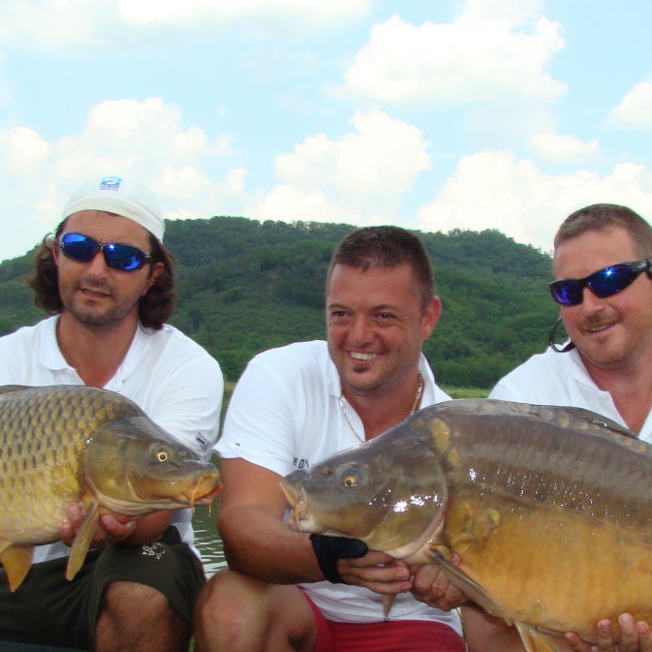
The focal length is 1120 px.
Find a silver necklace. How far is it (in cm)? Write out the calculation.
Pixel: (410, 413)
Opposite edges: (344, 419), (424, 388)
Size in pixels = √((424 − 344)² + (419 − 388)²) = 86 px
True size ≈ 12.2 cm
Distance = focal length × true size / size in pixels = 1120 × 12.2 / 86 = 158.9 cm
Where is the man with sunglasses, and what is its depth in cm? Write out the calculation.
Pixel: (108, 354)
Opposite edges: (34, 640), (145, 187)
Size in pixels = √((145 − 34)² + (640 − 187)²) = 466 px
True size ≈ 65.2 cm
Distance = focal length × true size / size in pixels = 1120 × 65.2 / 466 = 156.7 cm
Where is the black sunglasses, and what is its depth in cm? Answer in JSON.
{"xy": [602, 281], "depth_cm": 148.3}
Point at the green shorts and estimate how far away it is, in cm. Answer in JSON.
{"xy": [26, 605], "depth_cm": 151.1}
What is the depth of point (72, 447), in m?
1.291
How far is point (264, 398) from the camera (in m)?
1.494
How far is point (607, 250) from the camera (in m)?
1.511
